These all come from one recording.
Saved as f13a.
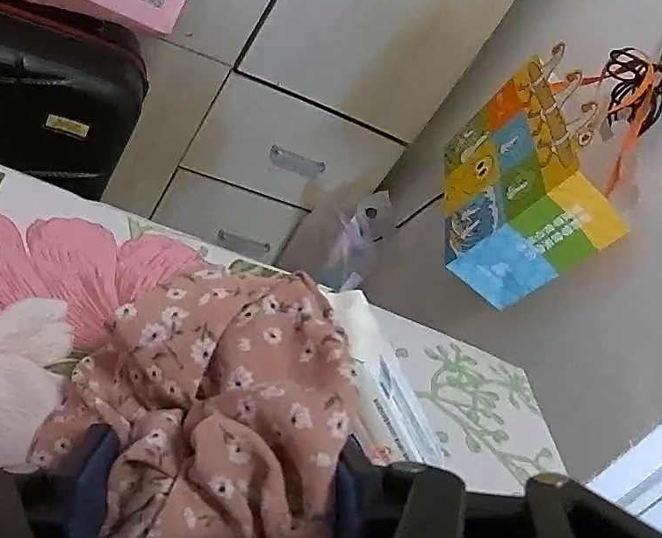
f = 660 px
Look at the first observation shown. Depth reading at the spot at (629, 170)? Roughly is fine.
About 711mm

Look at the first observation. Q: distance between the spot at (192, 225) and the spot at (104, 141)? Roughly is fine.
About 423mm

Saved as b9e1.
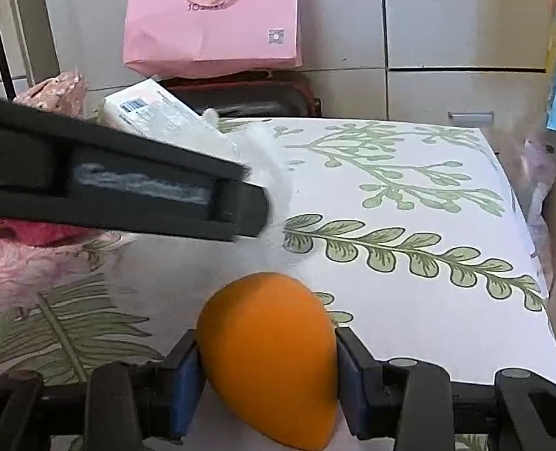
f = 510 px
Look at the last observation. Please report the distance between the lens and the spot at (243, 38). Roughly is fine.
About 820mm

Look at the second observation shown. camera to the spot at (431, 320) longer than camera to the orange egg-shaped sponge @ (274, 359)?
Yes

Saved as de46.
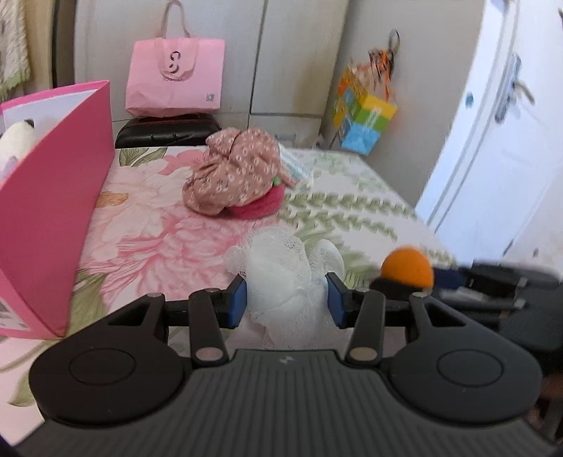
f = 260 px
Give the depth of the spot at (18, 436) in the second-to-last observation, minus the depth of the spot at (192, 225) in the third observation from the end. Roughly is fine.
-1036mm

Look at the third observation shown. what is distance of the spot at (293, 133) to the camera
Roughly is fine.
About 1141mm

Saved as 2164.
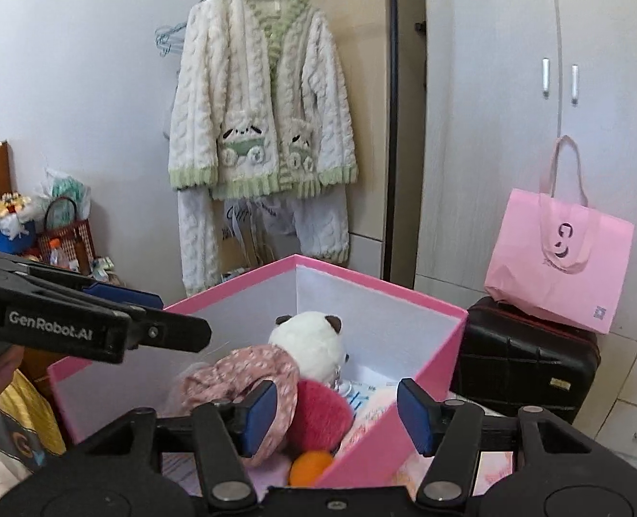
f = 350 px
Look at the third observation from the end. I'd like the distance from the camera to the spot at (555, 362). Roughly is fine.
About 162mm

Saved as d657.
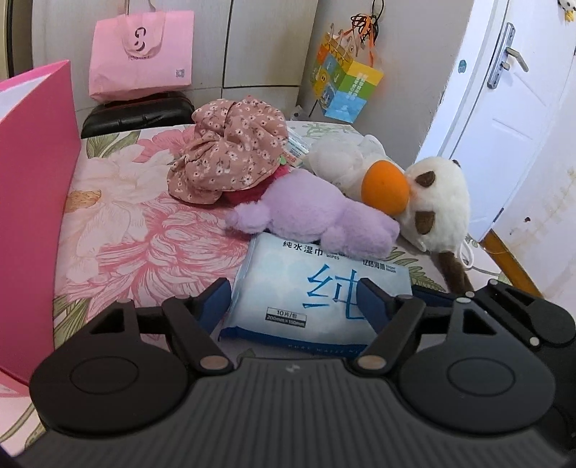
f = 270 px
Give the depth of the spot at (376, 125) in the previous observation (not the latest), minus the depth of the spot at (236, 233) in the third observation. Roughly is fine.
842mm

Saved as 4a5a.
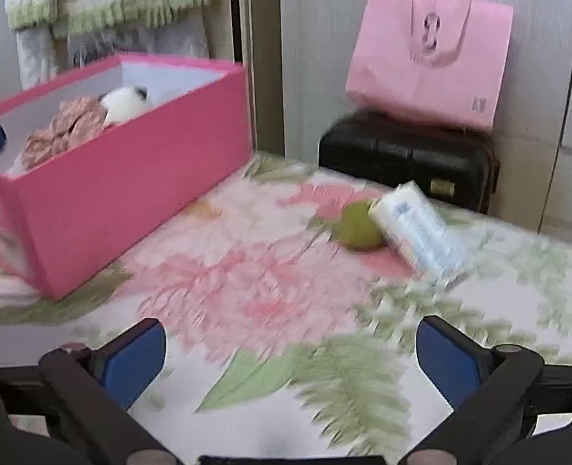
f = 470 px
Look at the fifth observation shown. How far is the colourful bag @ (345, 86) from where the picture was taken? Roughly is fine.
About 664mm

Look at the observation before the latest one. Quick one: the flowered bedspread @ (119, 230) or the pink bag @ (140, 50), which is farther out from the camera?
The pink bag

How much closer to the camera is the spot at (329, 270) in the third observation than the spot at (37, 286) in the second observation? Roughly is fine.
70mm

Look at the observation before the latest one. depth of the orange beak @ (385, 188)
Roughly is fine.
About 203mm

